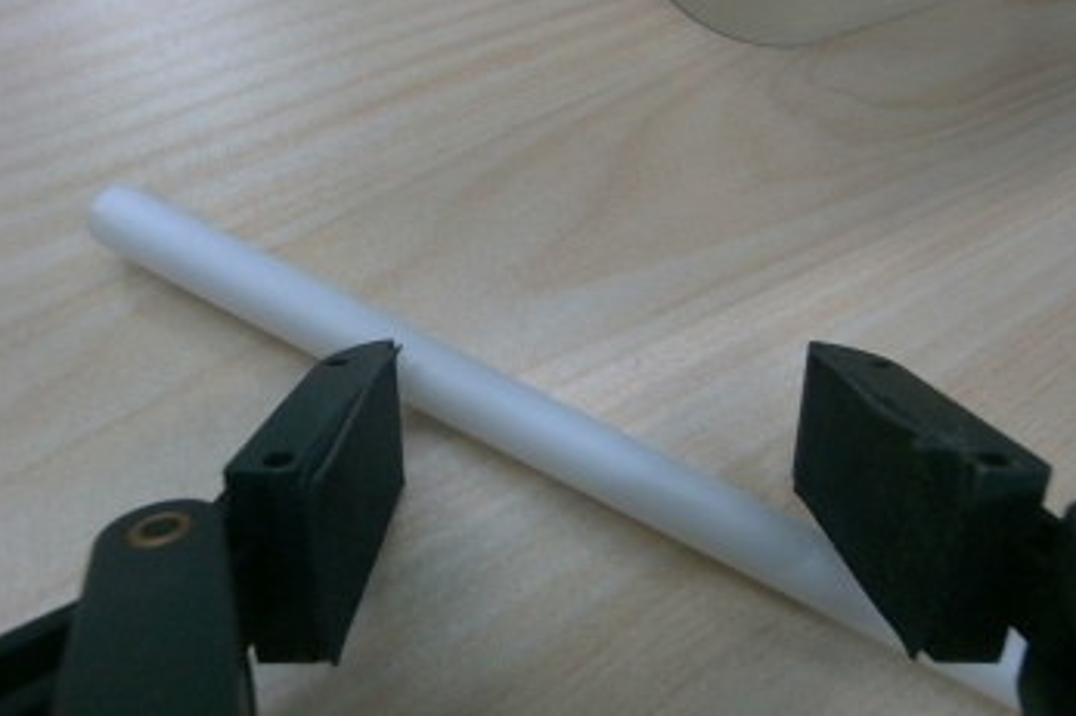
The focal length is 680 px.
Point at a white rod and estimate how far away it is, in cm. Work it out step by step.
Pixel: (513, 416)
Endpoints: (487, 445), (519, 382)
Span in the image = √((519 − 487)² + (445 − 382)²) = 71 px
True span ≈ 1.1 cm
Depth = focal length × true span ÷ span in the image = 680 × 1.1 ÷ 71 = 10.5 cm
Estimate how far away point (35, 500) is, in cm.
9.9
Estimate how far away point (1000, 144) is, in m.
0.154
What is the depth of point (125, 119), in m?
0.129
